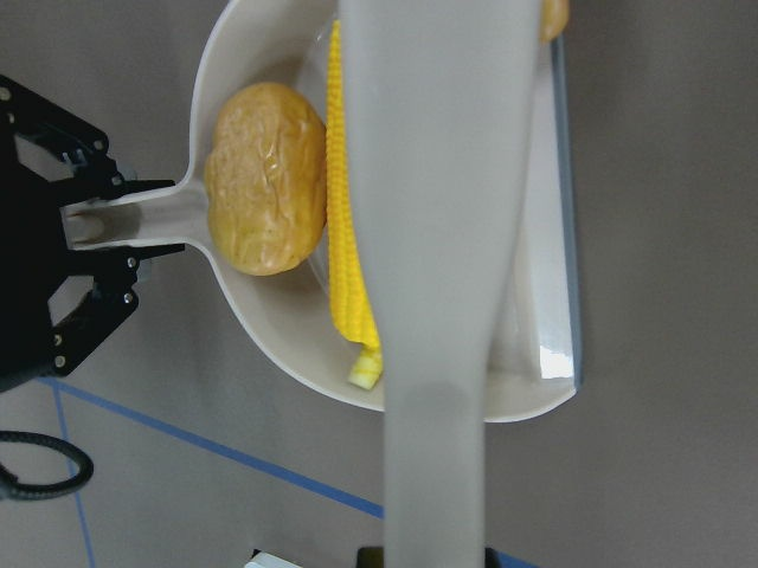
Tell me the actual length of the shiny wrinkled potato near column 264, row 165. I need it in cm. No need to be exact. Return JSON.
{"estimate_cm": 9}
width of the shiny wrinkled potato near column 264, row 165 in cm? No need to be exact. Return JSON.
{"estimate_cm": 6}
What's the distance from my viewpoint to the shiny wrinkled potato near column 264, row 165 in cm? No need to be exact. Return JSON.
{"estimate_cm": 25}
